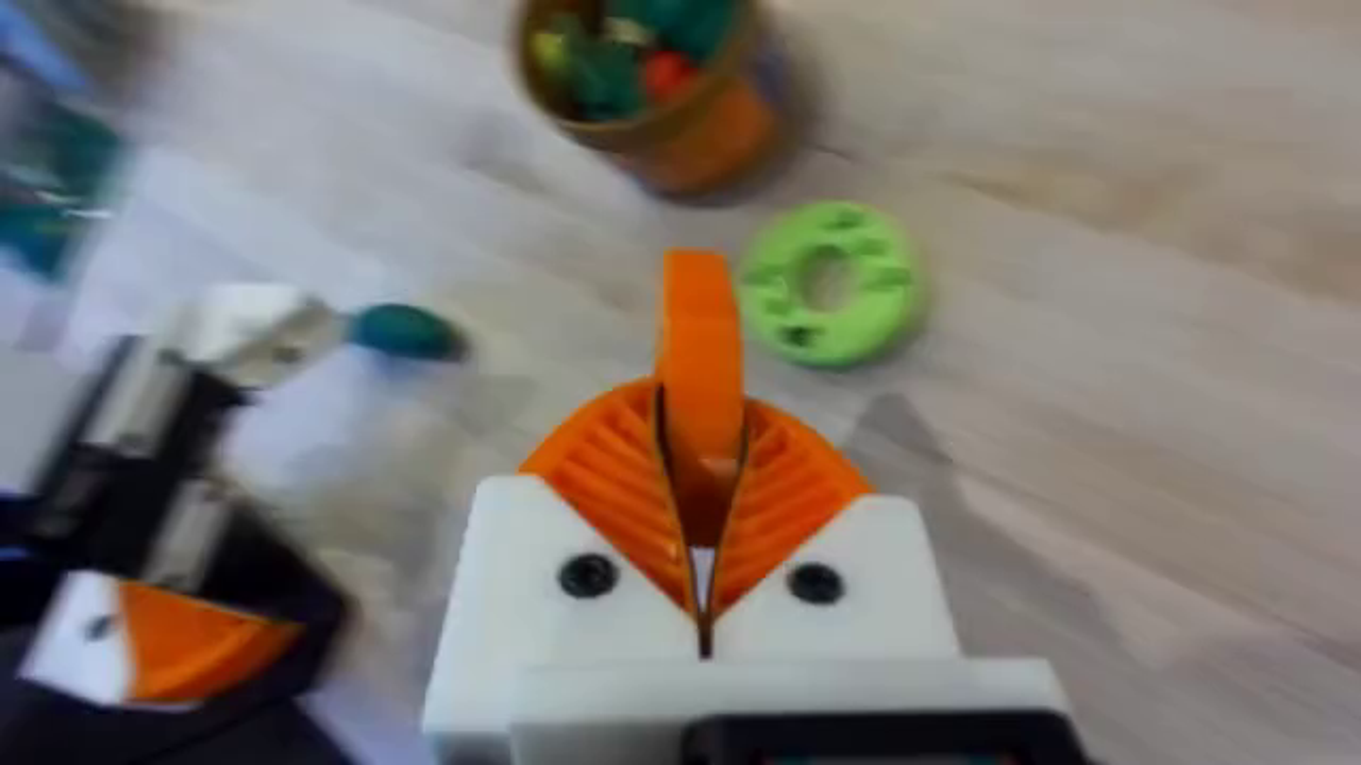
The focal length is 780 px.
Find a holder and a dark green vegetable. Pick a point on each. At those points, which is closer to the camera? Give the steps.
Holder: pixel (237, 328), depth ≈ 37.0 cm
Dark green vegetable: pixel (407, 328), depth ≈ 49.4 cm
Depths: 37.0 < 49.4
Closer: holder
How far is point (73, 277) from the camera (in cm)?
69.4
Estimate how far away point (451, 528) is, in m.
0.477
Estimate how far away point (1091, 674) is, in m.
0.323
